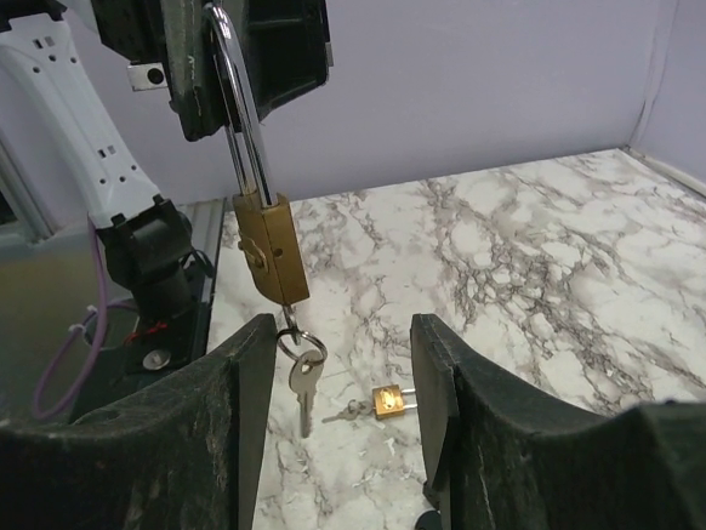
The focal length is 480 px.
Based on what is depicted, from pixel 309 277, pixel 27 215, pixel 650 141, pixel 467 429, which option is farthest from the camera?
pixel 650 141

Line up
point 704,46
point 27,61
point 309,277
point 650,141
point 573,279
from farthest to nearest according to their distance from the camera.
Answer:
point 650,141
point 704,46
point 309,277
point 573,279
point 27,61

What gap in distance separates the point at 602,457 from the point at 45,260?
2.774 feet

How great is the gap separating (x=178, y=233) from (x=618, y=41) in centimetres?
74.6

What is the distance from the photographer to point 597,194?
718 millimetres

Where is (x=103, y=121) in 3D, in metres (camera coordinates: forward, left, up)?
(0.472, 0.245, 0.141)

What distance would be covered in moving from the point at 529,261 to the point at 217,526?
579 millimetres

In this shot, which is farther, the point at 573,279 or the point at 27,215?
the point at 27,215

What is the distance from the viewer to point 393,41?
721mm

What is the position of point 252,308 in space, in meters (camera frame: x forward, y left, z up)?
(0.589, 0.122, -0.053)

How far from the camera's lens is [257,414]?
11.8 cm

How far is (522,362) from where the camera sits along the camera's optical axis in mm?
474

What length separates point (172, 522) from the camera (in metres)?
0.067

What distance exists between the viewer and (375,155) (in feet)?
2.688

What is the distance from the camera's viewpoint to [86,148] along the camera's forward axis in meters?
0.461

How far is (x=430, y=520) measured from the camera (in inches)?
13.66

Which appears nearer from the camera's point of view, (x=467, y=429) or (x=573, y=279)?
(x=467, y=429)

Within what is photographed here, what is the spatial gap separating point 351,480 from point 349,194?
0.504m

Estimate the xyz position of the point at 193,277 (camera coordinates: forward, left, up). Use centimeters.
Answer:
(64.3, 21.2, -1.6)

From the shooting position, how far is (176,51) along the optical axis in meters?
0.119

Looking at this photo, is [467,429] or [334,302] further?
[334,302]

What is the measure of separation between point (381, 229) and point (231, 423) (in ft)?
2.027

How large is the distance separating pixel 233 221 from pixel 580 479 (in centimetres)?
76.5
